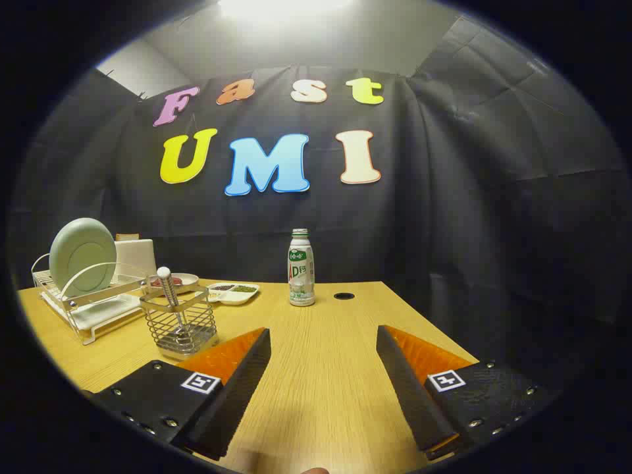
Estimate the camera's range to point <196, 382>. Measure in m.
It's about 0.059 metres away.

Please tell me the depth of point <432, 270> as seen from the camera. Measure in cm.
That's 74.8 centimetres.

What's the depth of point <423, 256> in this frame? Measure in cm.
Estimated at 79.4 centimetres.

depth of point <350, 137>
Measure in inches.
33.4 inches.

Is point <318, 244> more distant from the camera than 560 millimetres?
Yes

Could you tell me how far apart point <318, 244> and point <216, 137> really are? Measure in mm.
Around 758 millimetres.

